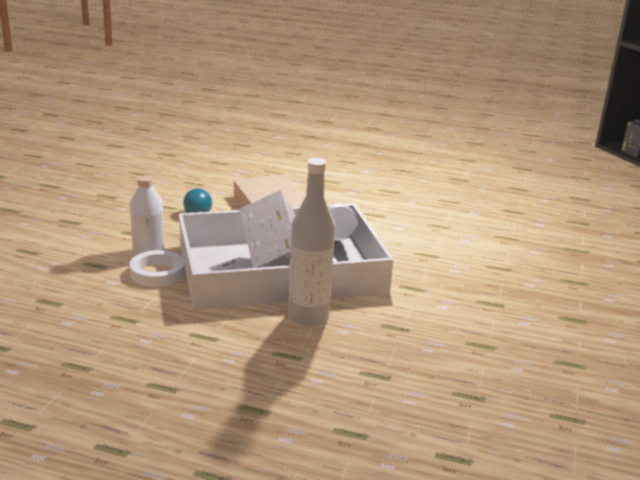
Input: So how far away from us is the bottle near x=146, y=218 in this picture?
Output: 1.6 meters
Input: Distance of the spot at pixel x=287, y=232 from the lens?
Output: 1.5 meters
Input: What's the 3D distance the bottle near x=146, y=218 to the ball near x=197, y=201?
Output: 0.2 meters
Input: how far away is the spot at pixel x=174, y=199 from the spot at pixel x=287, y=232
Output: 0.5 meters
Input: Give the depth of the ball near x=197, y=201 relative to the camera.
Output: 1.8 meters
Input: Find the depth of the spot at pixel x=174, y=199.
Output: 1.9 meters
